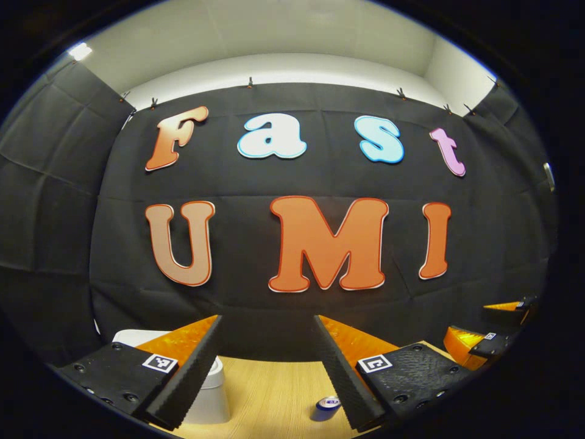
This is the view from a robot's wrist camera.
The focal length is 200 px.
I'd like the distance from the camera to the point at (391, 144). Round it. Depth: 24 in.
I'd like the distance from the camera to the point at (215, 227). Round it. Depth: 23 in.
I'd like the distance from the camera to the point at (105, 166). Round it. Depth: 23 in.
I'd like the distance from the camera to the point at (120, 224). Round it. Depth: 22 in.
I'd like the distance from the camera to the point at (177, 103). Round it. Depth: 28 in.
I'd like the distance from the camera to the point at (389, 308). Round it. Depth: 22 in.
